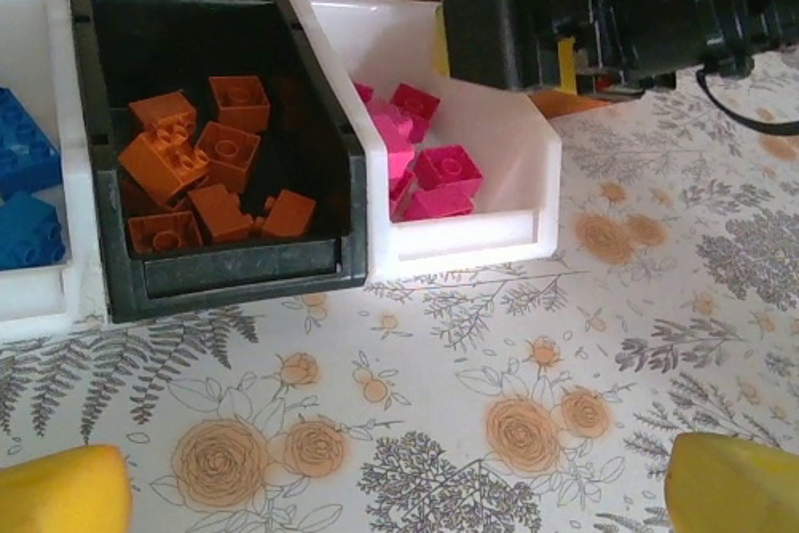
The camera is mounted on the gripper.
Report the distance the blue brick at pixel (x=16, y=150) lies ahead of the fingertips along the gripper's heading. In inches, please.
roughly 9 in
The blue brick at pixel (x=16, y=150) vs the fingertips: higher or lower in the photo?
higher
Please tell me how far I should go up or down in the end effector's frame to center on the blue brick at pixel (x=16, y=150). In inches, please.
down 1 in
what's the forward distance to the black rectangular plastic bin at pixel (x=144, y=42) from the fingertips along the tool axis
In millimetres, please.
roughly 299 mm
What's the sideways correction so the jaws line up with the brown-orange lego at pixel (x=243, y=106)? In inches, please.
left 4 in
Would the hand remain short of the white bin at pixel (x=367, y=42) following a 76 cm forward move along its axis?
no
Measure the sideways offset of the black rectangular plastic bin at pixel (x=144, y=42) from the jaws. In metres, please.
left 0.14 m
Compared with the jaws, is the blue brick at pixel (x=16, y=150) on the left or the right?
left
